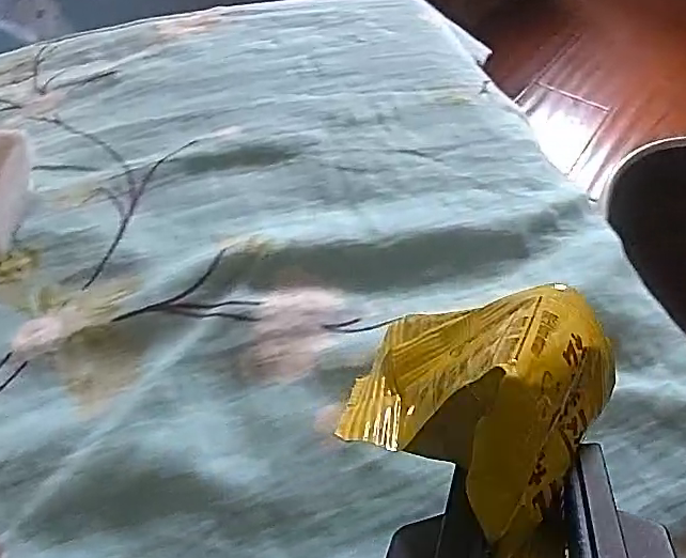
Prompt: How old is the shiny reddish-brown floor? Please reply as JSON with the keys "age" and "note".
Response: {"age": null, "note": "The floor's age can't be told from the photo."}

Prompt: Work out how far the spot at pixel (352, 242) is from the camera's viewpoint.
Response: 22.2 centimetres

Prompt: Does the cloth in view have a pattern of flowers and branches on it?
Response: Yes, it is decorated with flowers and branches.

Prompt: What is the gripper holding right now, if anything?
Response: A crumpled yellow wrapper

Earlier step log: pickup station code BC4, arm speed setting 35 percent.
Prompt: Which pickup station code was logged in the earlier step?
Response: The logged pickup station code was BC4.

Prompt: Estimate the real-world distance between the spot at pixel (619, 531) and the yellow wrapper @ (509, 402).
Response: 2.5 centimetres

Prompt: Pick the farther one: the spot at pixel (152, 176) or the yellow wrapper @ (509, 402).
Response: the spot at pixel (152, 176)

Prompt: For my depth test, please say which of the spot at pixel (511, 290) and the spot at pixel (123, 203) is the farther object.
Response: the spot at pixel (123, 203)

